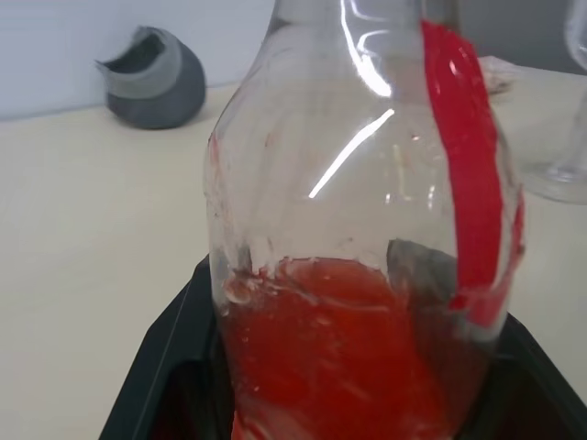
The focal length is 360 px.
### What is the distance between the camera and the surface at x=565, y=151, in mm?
293mm

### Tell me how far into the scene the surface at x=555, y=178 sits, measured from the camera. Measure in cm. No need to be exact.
29cm

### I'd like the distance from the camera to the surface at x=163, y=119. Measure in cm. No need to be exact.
41cm

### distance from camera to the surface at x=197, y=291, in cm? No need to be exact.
7cm

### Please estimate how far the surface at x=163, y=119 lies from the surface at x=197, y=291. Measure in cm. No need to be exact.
38cm

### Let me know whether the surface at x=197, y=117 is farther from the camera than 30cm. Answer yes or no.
Yes

